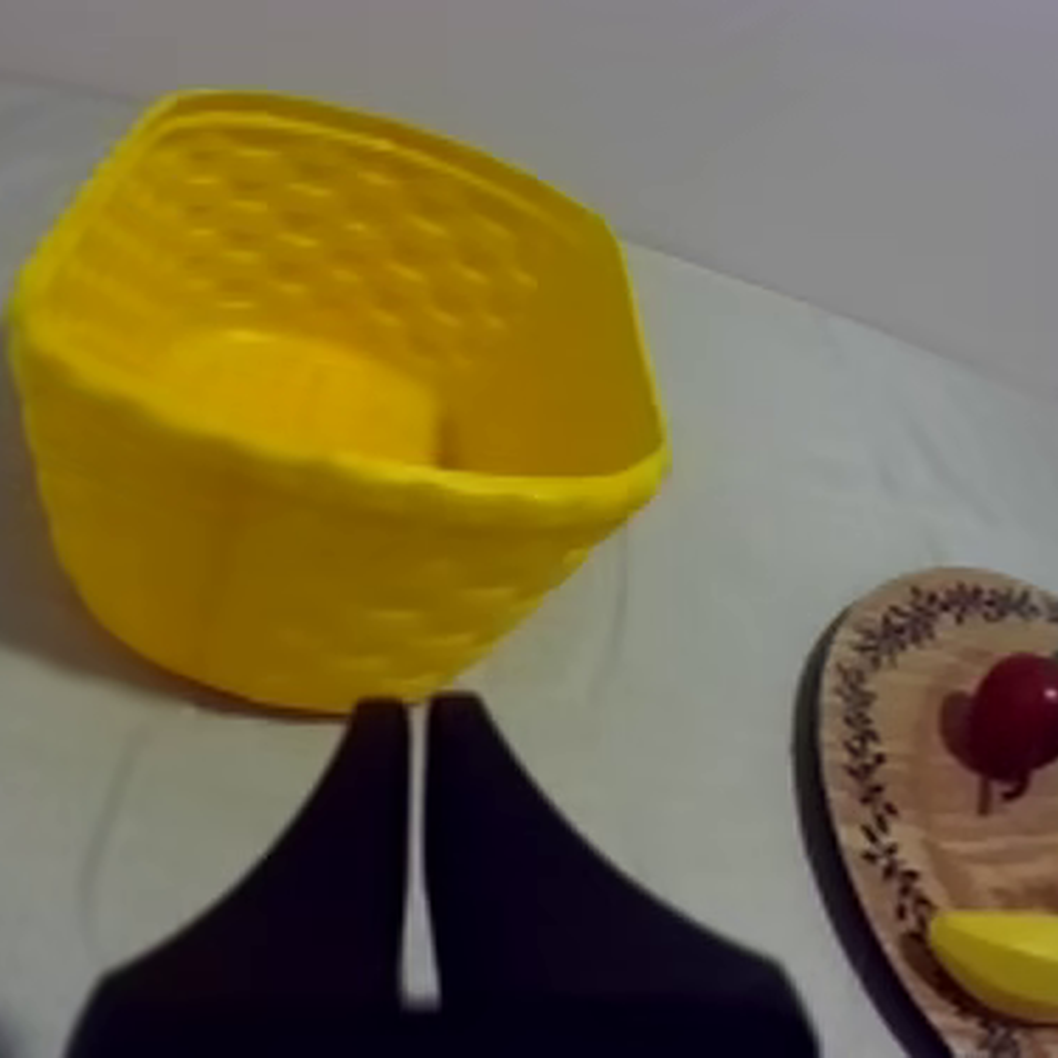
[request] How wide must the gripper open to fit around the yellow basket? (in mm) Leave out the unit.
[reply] 177
